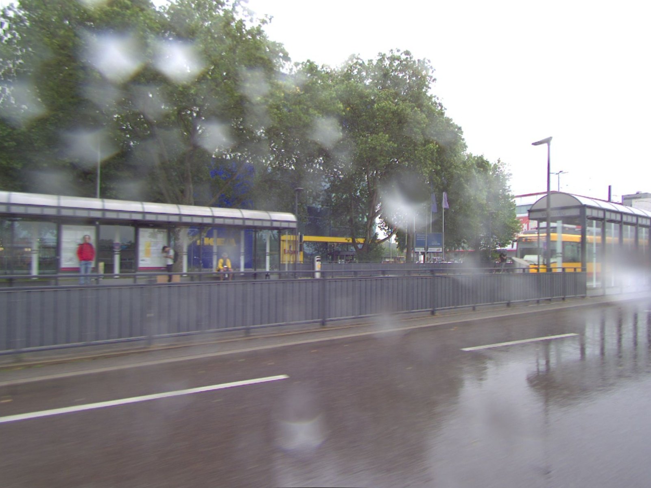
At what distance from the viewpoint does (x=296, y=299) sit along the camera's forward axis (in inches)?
263

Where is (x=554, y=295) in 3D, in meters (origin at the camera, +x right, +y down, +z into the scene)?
(6.67, 1.44, 11.71)

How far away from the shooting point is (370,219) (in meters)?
39.8

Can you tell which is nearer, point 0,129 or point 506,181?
point 0,129

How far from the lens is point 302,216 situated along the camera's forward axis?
3397 cm

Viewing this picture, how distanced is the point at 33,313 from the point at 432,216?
5234 centimetres

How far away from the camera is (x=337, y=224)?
42803 mm

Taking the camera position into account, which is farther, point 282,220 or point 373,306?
point 282,220

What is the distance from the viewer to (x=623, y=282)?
14.7m

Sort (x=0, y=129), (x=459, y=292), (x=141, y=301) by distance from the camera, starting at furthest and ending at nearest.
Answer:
(x=0, y=129) > (x=459, y=292) > (x=141, y=301)

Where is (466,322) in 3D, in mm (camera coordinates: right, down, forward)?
(2845, 1517, 8103)

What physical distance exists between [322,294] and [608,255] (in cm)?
1194

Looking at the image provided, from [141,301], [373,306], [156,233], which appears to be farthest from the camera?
[156,233]

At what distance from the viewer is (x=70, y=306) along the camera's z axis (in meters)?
4.86

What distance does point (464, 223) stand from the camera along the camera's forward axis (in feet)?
174

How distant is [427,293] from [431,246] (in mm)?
38785

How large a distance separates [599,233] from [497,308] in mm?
6822

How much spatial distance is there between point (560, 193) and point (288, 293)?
10.9 m

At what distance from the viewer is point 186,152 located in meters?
29.5

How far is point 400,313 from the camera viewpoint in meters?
8.06

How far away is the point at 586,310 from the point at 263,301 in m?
8.17

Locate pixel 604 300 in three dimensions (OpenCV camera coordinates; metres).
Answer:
(8.33, 1.62, 12.04)
